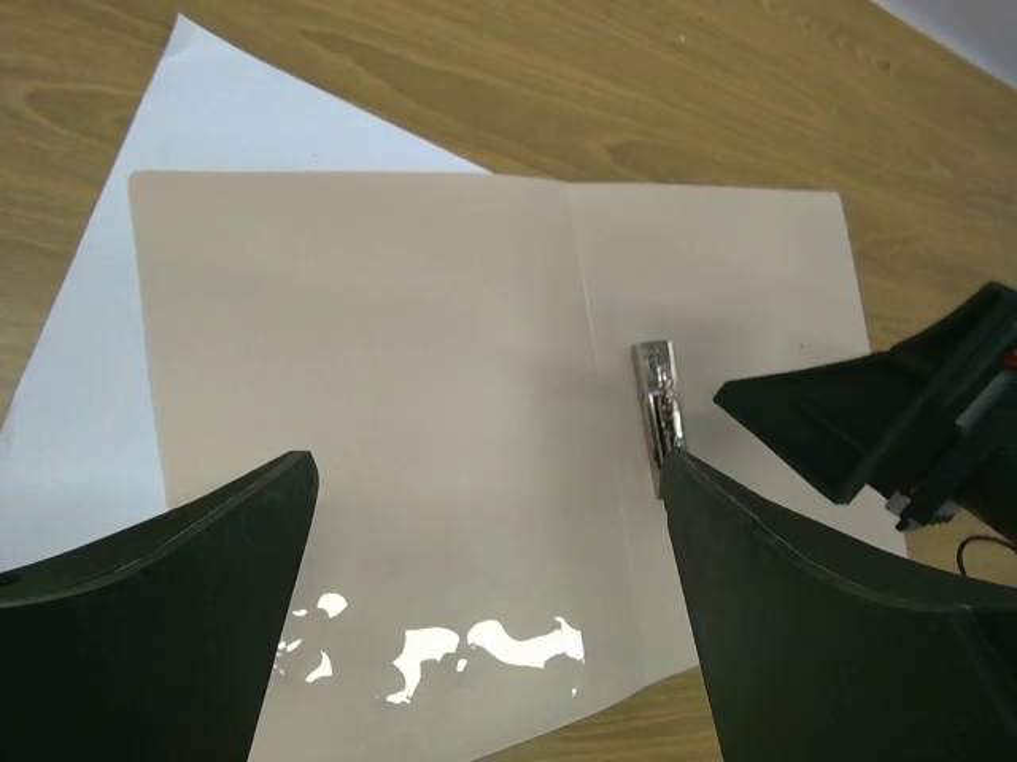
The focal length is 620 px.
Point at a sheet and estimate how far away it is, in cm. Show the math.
Pixel: (429, 332)
Endpoints: (496, 177), (552, 729)
Apparent span = sqrt((552 - 496)^2 + (729 - 177)^2) = 555 px
True span ≈ 31.0 cm
Distance from the camera = focal length * true span / apparent span = 620 * 31.0 / 555 = 34.6 cm
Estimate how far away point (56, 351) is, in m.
0.259
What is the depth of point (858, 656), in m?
0.066
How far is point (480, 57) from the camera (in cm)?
36.5
